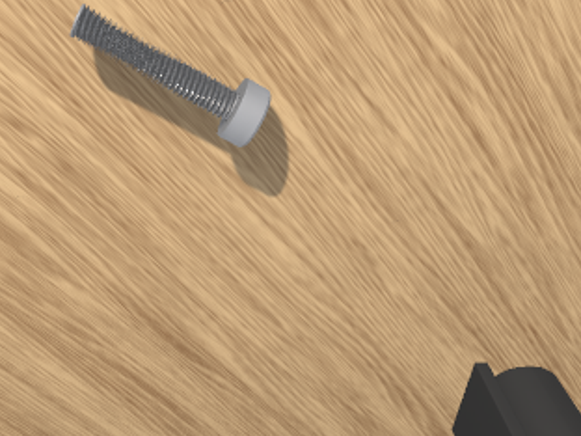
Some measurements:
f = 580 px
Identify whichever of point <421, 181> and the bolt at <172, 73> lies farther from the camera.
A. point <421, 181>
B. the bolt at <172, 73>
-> A.
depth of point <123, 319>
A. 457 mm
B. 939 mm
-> A.
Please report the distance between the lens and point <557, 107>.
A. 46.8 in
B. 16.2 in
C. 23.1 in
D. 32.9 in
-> B.
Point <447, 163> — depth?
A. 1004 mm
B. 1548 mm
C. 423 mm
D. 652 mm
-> C.
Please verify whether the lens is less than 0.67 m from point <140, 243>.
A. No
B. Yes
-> B.
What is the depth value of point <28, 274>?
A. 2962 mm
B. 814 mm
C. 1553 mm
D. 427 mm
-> D.
